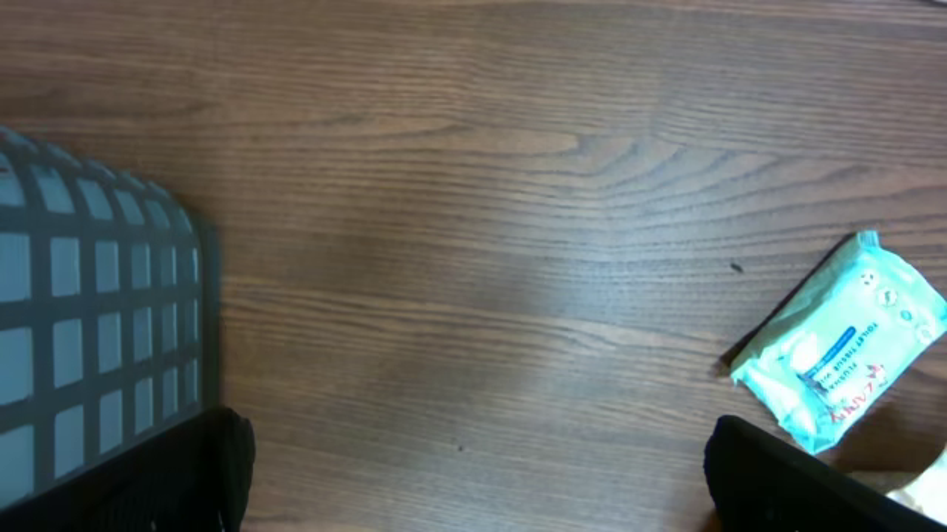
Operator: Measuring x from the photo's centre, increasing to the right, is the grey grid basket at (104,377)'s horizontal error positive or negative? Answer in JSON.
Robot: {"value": "negative"}
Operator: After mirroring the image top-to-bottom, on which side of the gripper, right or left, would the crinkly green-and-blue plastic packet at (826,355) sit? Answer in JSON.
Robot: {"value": "right"}
